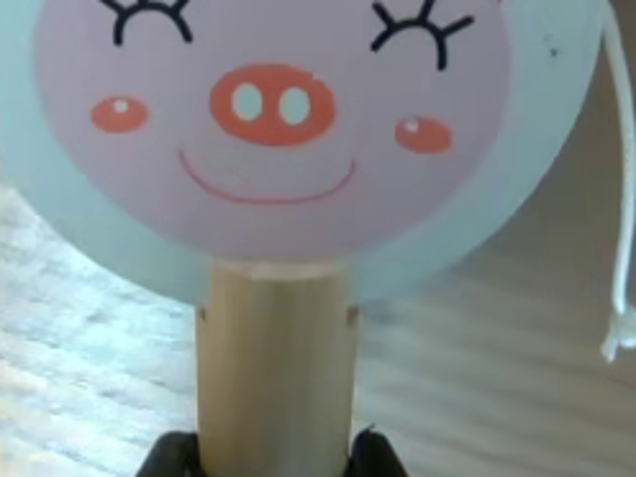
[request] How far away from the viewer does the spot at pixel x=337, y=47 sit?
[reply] 70 mm
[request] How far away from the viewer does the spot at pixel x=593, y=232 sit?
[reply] 119 mm
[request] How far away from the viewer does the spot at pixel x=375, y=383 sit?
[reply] 133 mm
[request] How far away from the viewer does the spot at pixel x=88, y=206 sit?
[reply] 79 mm
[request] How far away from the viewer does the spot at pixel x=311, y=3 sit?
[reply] 68 mm
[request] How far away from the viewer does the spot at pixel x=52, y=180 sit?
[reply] 78 mm
